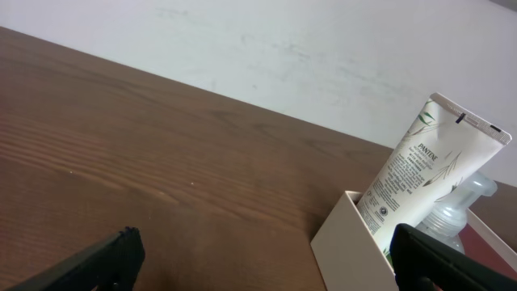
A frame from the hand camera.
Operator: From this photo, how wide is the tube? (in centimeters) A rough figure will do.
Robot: 6 cm
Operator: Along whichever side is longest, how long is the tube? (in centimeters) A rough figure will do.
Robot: 13 cm
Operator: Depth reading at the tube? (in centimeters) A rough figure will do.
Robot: 20 cm
